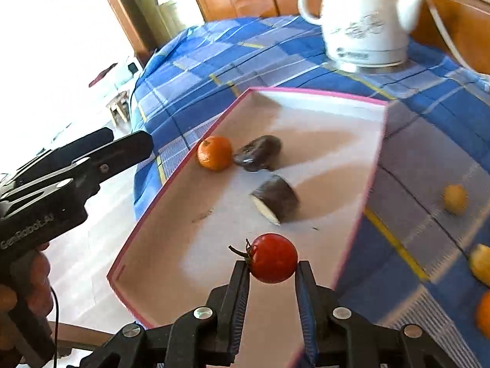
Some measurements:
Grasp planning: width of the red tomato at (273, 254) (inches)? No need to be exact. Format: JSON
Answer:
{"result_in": 1}
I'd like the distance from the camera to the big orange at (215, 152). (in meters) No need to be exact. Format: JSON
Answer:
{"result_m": 0.24}
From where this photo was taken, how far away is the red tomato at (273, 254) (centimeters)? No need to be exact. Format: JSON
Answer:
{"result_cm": 12}
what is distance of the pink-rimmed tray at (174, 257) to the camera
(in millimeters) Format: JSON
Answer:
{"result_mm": 217}
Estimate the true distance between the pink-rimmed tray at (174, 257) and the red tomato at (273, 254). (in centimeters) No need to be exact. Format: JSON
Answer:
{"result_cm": 14}
